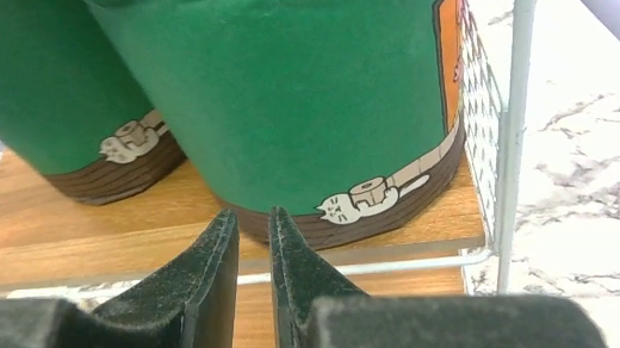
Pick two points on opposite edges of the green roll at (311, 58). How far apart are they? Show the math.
Actual size ≈ 10.5 cm
Edges: (124, 58), (459, 58)
Apparent size = 459 - 124 = 335 px
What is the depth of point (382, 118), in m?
0.143
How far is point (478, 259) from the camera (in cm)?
17.3
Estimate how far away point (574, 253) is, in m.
0.393
